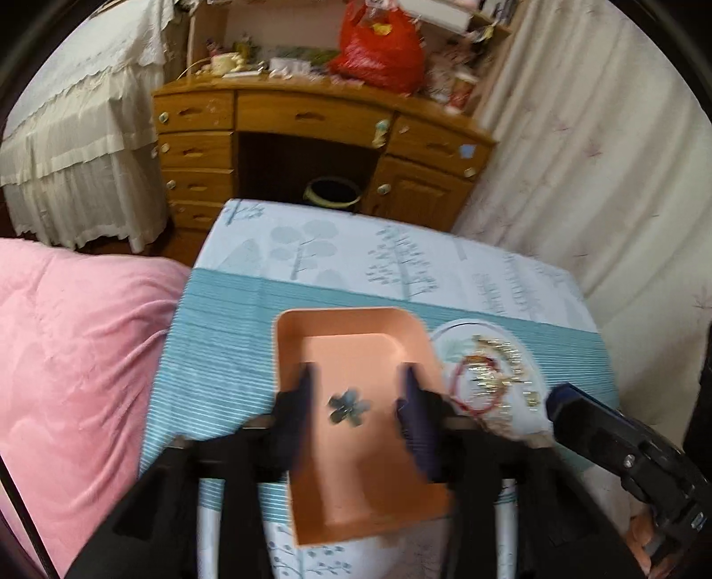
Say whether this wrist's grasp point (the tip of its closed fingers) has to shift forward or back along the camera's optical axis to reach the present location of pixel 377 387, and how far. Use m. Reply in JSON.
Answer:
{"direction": "forward", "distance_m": 0.108}

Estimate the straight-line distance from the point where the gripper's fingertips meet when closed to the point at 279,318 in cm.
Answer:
9.8

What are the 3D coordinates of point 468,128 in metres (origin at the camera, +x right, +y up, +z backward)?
(0.365, 0.555, -0.689)

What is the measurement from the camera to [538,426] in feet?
0.80

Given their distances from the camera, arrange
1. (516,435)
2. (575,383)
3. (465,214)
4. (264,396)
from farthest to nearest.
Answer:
(465,214)
(575,383)
(516,435)
(264,396)

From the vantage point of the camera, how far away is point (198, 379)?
205mm

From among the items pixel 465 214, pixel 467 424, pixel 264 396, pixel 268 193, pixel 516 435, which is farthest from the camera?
pixel 268 193

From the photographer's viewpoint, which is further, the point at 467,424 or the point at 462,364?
the point at 462,364

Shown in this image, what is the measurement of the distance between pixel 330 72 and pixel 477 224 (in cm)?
77.6

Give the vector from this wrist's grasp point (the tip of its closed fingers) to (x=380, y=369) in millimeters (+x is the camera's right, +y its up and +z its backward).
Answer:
(24, -28, -119)

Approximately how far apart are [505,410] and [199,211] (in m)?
1.19

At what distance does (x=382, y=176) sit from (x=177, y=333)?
813 mm

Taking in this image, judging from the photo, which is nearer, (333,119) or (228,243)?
(228,243)

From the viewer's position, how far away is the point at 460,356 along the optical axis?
27.8cm

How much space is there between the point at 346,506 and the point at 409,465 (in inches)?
2.55

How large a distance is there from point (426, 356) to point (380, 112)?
74.5cm

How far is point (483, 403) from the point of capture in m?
0.25

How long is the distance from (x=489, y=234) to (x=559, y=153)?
1.188 ft

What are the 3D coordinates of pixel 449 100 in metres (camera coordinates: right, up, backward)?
(0.354, 0.753, -0.774)

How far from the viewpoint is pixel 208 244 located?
289 millimetres

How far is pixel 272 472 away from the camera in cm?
7.1

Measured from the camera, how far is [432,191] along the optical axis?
87.6cm

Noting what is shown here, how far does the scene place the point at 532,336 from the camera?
0.32 metres

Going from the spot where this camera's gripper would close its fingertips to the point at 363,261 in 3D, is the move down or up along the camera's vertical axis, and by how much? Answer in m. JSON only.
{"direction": "up", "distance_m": 0.083}

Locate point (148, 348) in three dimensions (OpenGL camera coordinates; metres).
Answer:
(-0.340, -0.076, -0.353)

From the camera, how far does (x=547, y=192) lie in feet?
1.66

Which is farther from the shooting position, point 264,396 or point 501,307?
point 501,307
